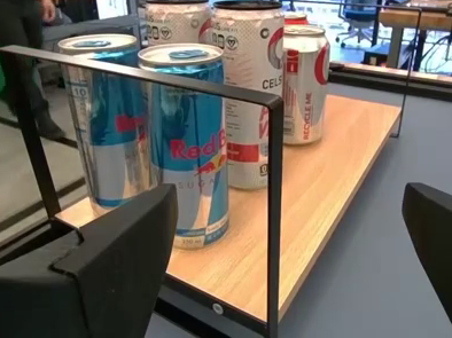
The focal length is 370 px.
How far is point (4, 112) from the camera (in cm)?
305.7
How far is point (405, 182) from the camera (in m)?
0.438
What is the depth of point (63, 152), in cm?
229.9
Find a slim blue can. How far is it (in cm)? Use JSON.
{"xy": [108, 104], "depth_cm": 25.1}
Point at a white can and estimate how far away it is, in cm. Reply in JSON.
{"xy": [304, 38], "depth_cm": 37.2}
